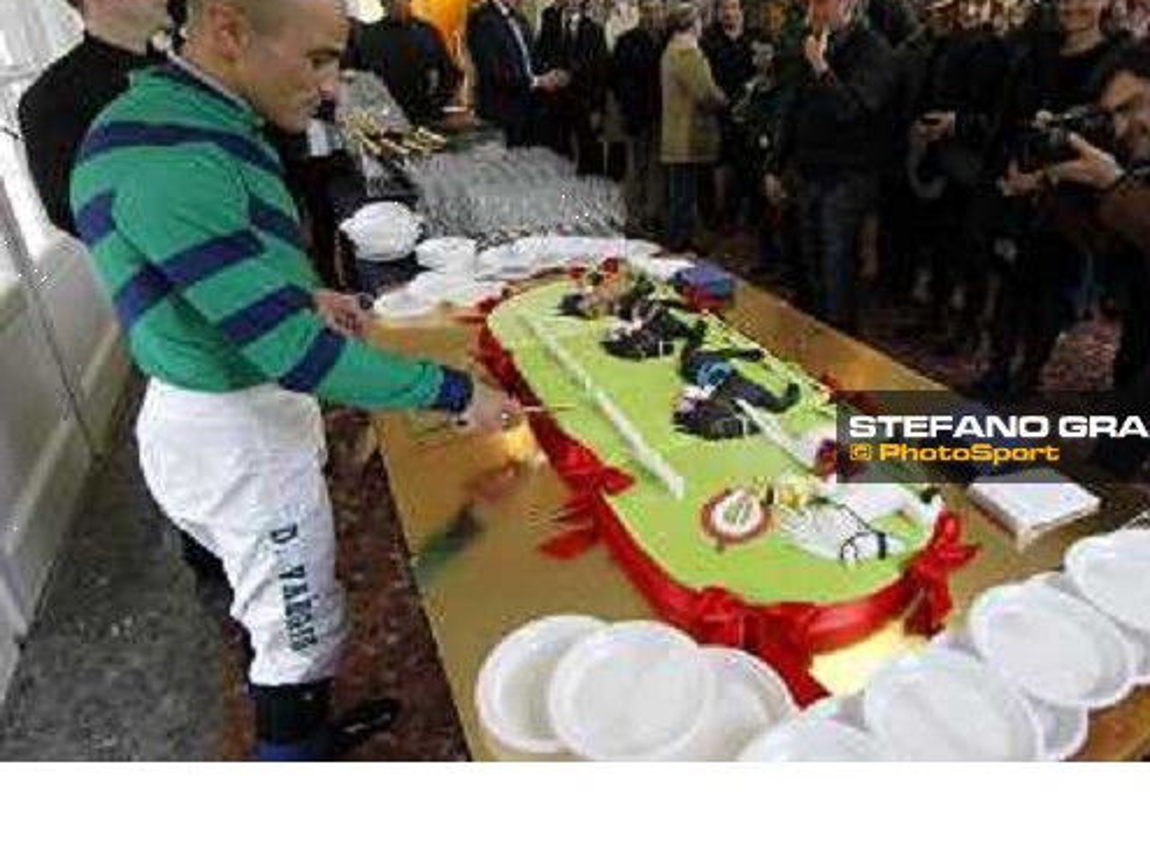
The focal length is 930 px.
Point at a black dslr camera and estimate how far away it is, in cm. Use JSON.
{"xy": [1058, 135], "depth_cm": 182.3}
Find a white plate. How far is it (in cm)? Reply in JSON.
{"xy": [949, 709], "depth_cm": 103.9}
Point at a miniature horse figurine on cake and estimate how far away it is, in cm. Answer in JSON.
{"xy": [723, 391], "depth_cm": 145.8}
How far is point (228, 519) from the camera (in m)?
1.256
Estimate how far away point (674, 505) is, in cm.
124.0
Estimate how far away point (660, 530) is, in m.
1.198
